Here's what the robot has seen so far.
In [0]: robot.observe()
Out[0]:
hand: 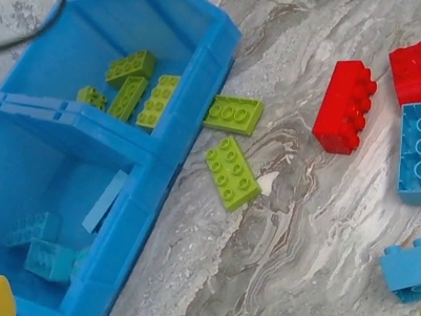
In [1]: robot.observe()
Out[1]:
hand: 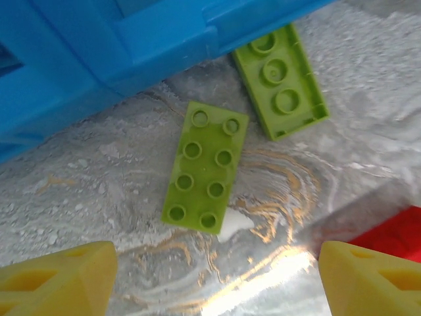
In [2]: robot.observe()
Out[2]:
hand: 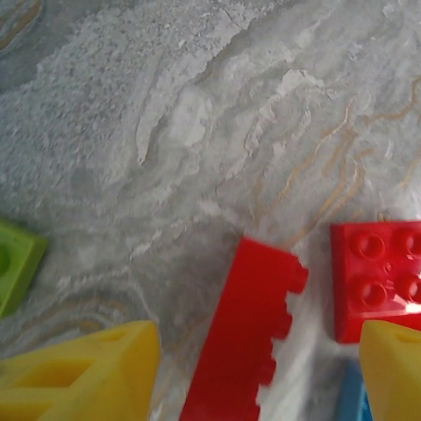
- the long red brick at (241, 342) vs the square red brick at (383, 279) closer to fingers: the long red brick
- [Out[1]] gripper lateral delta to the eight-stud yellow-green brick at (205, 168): left by 0.6 cm
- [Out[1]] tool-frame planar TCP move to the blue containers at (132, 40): left by 2.7 cm, then up by 7.1 cm
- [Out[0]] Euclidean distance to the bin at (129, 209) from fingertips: 25.3 cm
